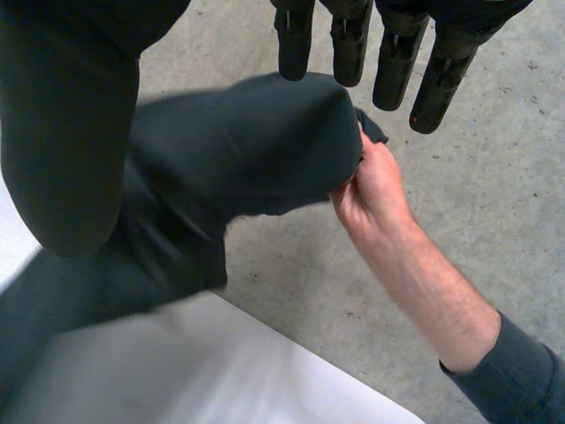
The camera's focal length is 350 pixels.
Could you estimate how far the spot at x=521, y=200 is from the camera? Roughly 61.0 cm.
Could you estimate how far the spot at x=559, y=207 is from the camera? Roughly 60.0 cm.
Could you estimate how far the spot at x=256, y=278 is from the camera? Roughly 70.9 cm.
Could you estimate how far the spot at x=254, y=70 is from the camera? Roughly 67.8 cm.
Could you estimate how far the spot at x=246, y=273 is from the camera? Roughly 71.2 cm.
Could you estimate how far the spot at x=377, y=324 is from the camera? Roughly 67.3 cm.
